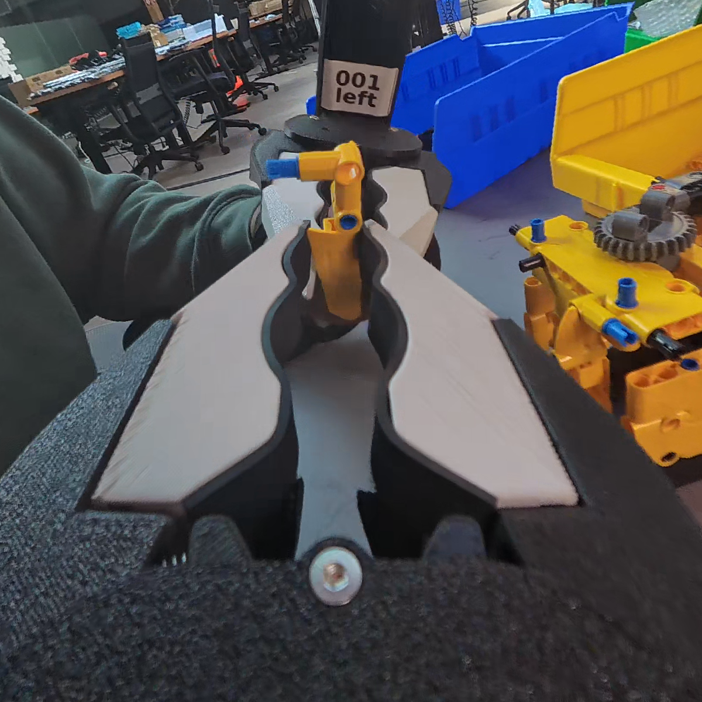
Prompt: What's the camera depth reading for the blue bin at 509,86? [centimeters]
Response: The camera is 37.9 cm from the blue bin at 509,86.

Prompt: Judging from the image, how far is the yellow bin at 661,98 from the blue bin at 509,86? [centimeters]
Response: Roughly 11.5 cm in a straight line.

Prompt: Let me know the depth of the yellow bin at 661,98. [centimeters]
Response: About 32.7 cm.

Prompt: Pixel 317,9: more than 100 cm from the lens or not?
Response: Yes.

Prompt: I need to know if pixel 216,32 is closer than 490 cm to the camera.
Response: Yes.

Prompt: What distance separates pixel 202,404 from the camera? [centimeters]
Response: The depth is 7.8 cm.

